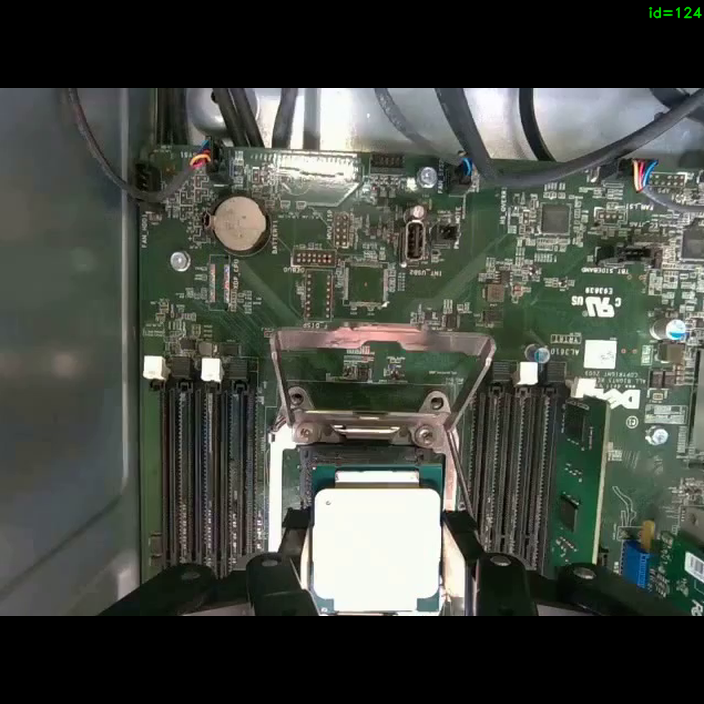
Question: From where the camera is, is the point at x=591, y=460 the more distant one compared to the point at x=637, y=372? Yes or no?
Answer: no

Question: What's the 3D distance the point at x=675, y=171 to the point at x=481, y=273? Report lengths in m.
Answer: 0.089 metres

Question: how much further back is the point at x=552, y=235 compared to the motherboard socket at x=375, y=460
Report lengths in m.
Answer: 0.025 metres

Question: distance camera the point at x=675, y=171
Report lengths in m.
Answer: 0.176 metres

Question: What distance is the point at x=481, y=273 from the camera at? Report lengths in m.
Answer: 0.176 metres

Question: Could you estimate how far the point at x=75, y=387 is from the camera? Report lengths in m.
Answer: 0.138 metres

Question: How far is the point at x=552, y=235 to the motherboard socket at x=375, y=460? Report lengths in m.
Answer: 0.114 metres

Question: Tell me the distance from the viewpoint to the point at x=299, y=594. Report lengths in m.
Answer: 0.092 metres

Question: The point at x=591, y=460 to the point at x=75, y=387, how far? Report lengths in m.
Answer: 0.175 metres

